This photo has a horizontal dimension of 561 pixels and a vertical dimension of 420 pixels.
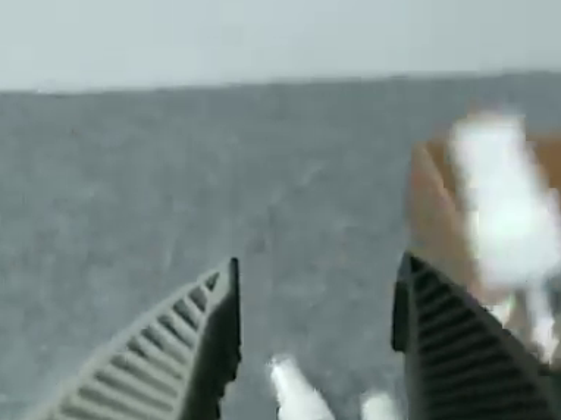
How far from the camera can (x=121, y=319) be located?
393mm

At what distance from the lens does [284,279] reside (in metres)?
0.425

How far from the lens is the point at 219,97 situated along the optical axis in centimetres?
56.6

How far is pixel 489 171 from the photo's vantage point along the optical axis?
0.585 feet

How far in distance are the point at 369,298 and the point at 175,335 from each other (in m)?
0.321

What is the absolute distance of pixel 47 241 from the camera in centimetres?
43.6

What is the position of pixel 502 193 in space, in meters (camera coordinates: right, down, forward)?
(0.060, -0.005, 0.177)

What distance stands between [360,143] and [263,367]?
23.5 cm

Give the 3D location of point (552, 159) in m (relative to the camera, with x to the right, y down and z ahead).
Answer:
(0.201, -0.037, 0.480)

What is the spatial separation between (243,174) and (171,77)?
16.2 cm

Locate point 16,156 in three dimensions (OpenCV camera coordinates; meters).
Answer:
(-0.193, -0.040, 0.495)

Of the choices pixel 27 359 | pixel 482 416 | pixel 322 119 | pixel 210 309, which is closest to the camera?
pixel 482 416

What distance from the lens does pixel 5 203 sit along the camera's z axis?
0.460 meters

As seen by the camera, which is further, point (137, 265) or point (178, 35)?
point (178, 35)

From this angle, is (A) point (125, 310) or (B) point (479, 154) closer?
(B) point (479, 154)

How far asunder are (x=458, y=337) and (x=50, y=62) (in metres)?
0.551

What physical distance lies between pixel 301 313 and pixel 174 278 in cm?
8.2

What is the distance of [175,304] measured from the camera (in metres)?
0.113

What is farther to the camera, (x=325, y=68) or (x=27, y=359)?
(x=325, y=68)

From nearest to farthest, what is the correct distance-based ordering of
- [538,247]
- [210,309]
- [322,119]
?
[210,309], [538,247], [322,119]

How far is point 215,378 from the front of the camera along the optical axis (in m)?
0.110

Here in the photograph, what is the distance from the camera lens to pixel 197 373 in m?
0.098

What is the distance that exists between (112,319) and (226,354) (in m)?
0.289
